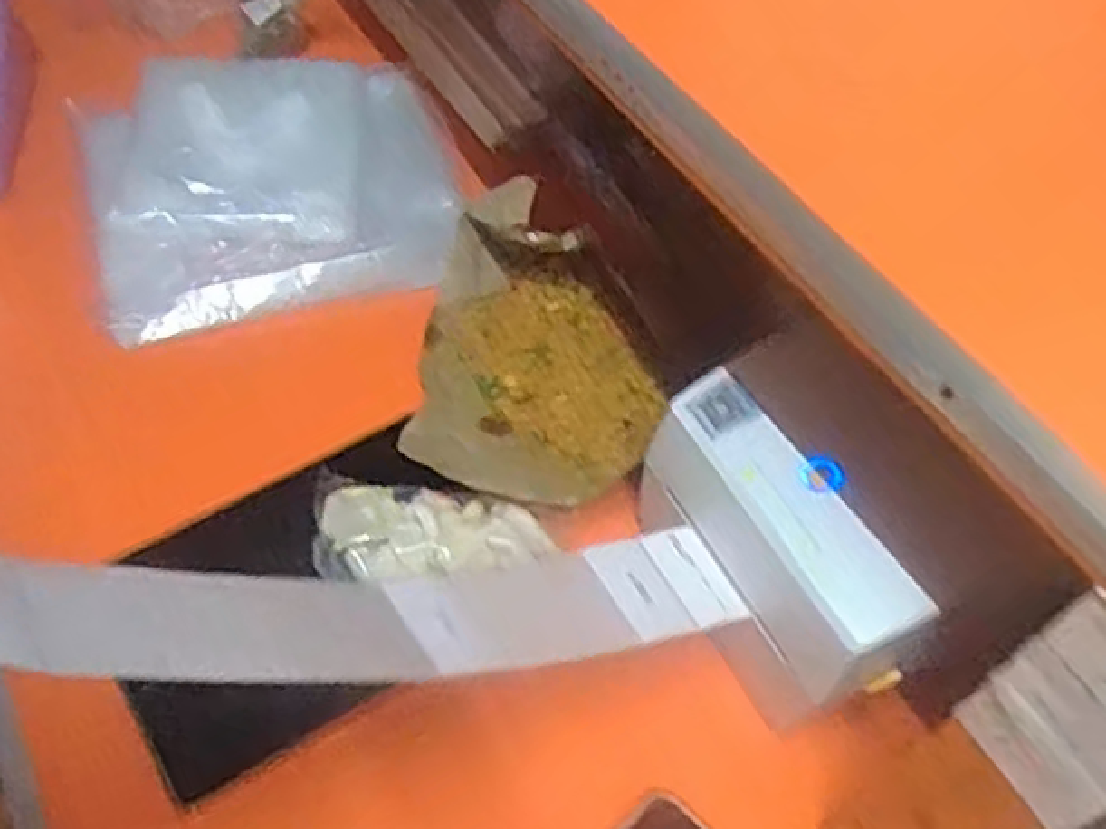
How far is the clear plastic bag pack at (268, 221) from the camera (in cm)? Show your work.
Opposite edges: (87, 202), (462, 202)
True span: about 31.9 cm
Apparent span = 462 - 87 = 375 px
Focal length: about 1010 px
Depth = focal length * true span / apparent span = 1010 * 31.9 / 375 = 85.9 cm
